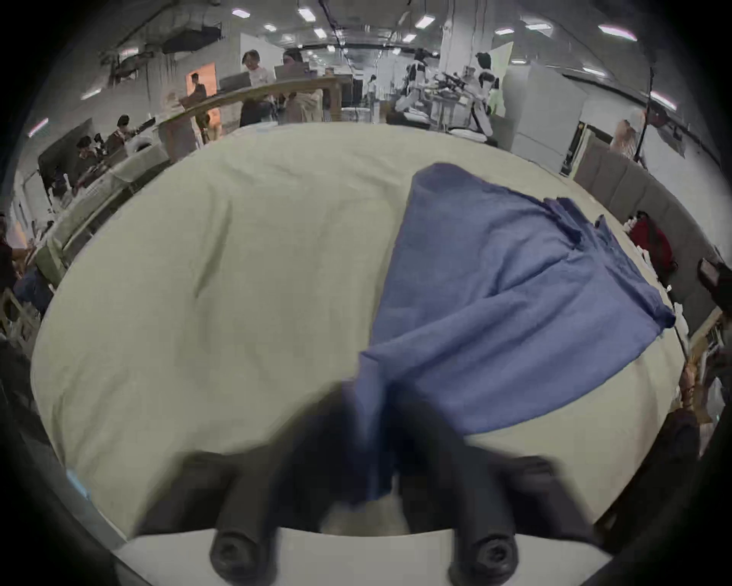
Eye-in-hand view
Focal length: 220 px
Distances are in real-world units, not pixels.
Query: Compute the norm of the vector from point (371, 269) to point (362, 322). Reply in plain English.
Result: Between point (371, 269) and point (362, 322), the distance is 0.050 metres.
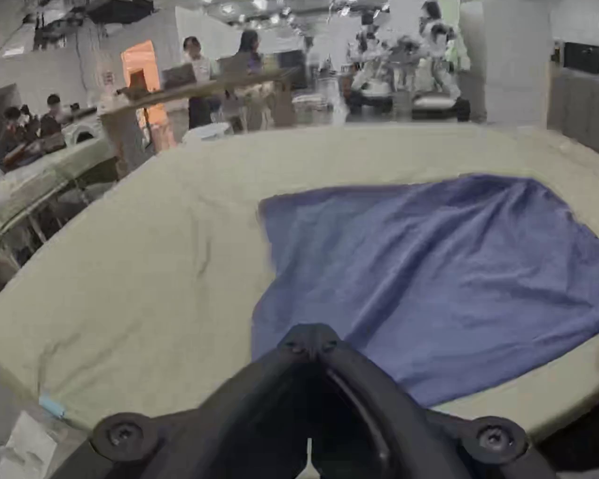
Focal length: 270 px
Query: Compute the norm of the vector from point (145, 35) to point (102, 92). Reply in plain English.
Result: Between point (145, 35) and point (102, 92), the distance is 1.887 metres.
